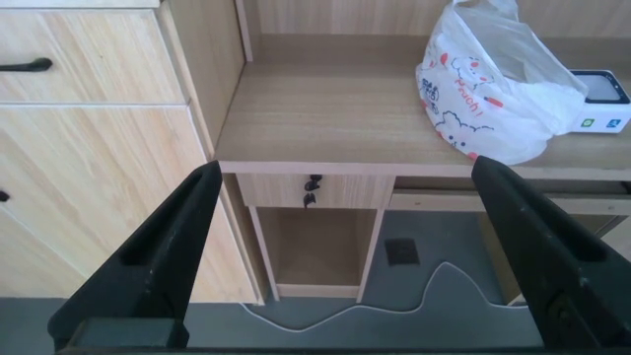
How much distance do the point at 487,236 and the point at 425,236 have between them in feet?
0.67

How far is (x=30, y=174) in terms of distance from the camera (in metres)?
0.51

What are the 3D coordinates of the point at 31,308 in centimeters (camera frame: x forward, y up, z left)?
(94.1, -36.0, 84.3)

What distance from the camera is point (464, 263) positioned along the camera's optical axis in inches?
40.66

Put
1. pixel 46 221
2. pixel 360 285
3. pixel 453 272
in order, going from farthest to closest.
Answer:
pixel 453 272 > pixel 360 285 > pixel 46 221

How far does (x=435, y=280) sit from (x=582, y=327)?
1012mm

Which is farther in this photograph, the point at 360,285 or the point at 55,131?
the point at 360,285

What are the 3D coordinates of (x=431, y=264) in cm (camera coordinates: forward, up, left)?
(103.0, -25.4, -36.8)

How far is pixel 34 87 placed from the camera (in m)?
0.40

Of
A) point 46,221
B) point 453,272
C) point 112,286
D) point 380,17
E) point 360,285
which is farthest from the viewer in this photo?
point 453,272

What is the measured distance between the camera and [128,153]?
479 millimetres

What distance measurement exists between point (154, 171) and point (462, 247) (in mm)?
955

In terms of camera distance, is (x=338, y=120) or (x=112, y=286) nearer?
(x=112, y=286)

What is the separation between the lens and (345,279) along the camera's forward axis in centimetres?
90.4

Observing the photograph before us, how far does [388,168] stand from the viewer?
49.9 cm

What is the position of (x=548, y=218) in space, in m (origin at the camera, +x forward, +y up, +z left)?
(0.095, -0.010, -0.069)

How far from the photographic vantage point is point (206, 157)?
0.49 meters

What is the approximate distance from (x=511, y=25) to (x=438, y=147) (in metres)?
0.28

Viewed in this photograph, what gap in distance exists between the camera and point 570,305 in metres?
0.08

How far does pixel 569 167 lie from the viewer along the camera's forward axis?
19.68 inches

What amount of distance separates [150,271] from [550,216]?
11.1 cm

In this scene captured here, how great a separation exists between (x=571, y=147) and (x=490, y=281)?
0.61 meters

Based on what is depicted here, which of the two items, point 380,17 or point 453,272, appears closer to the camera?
point 380,17
